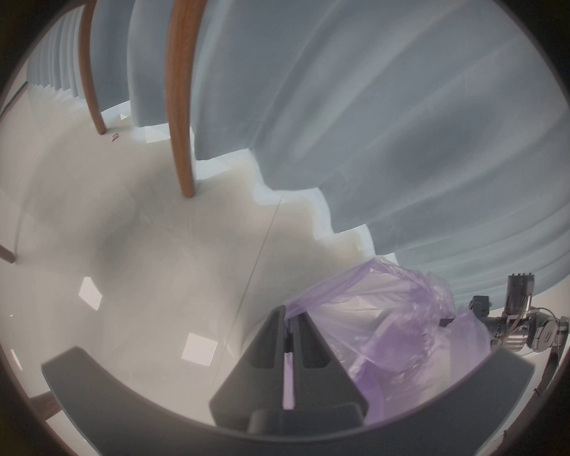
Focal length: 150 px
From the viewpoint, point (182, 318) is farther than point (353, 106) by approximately 49 millimetres.
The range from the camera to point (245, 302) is 273 millimetres.
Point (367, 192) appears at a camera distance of 306 millimetres.
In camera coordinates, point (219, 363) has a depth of 208 millimetres.
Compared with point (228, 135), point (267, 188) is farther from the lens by 115 millimetres.
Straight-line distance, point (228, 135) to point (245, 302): 334 millimetres.
